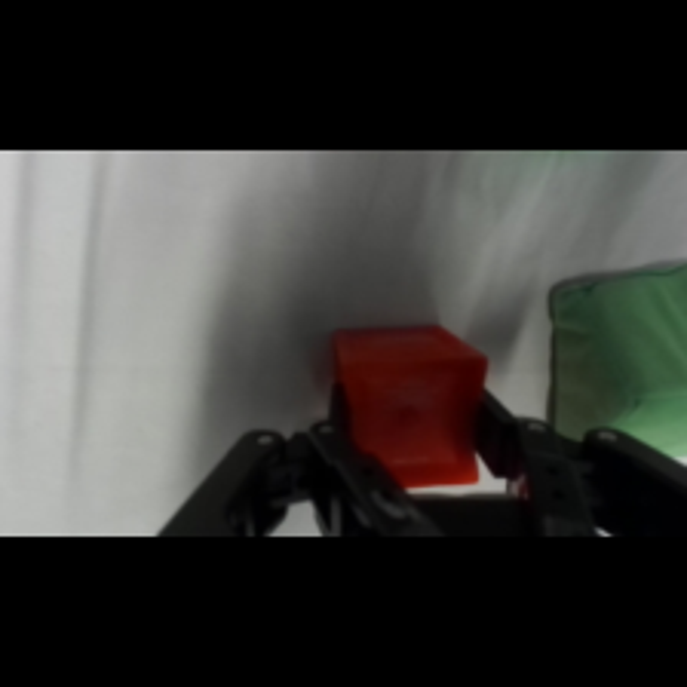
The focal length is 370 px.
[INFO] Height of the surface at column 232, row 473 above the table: 0.092 meters
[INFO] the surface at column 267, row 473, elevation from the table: 0.086 meters
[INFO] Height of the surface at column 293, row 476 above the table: 0.080 meters
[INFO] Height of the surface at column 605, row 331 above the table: 0.028 meters
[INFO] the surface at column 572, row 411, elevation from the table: 0.019 meters
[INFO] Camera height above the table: 0.178 meters
